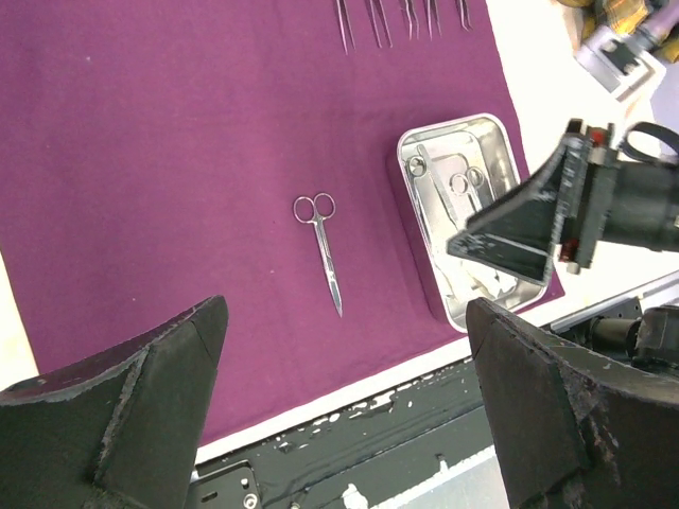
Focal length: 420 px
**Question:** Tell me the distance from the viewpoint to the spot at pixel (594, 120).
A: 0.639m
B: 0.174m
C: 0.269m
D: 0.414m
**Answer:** A

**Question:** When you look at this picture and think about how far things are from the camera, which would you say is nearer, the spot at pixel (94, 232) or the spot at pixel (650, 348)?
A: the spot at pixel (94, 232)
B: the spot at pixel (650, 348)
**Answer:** A

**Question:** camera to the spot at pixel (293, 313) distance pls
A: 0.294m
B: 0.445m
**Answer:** B

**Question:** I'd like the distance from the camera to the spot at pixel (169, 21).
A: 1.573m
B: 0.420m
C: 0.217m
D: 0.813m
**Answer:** B

